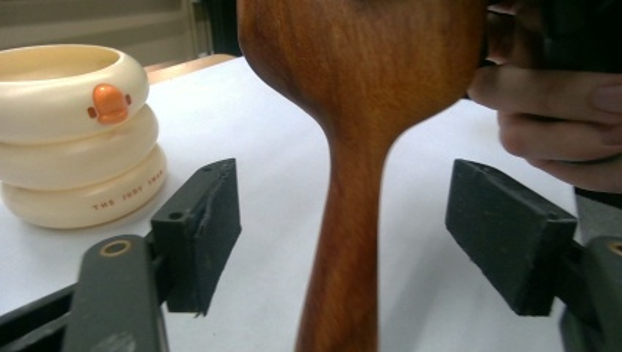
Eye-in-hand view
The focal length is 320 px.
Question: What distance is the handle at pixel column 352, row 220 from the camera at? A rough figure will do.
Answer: 9 centimetres

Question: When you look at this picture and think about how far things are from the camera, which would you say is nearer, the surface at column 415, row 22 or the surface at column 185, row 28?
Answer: the surface at column 415, row 22

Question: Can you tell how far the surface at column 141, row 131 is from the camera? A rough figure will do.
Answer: 21 centimetres

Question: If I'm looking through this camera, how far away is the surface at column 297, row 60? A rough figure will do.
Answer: 9 centimetres

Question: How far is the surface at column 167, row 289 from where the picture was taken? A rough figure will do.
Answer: 7 centimetres

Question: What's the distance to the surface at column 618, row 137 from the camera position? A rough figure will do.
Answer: 12 centimetres

